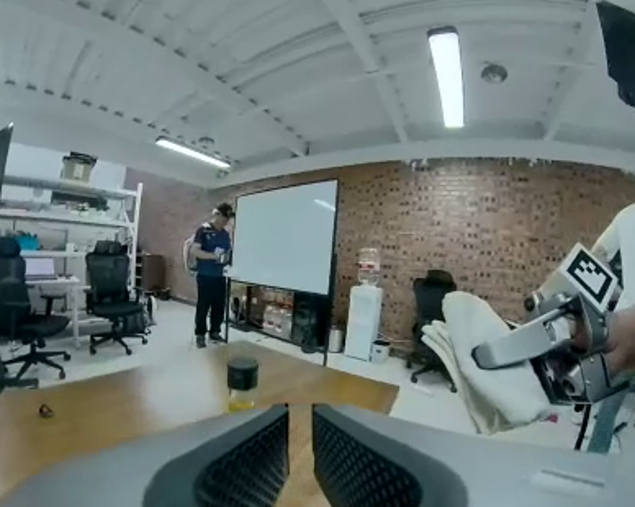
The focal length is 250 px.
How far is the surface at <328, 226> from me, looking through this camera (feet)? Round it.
Approx. 6 ft
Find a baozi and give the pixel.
There isn't a baozi in this view.
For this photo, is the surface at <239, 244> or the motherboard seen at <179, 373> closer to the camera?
I'd need a view that shows the motherboard, and this one doesn't.
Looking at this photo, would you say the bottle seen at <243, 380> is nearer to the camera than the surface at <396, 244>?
Yep
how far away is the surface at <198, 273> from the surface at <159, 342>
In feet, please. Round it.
Approx. 3 ft
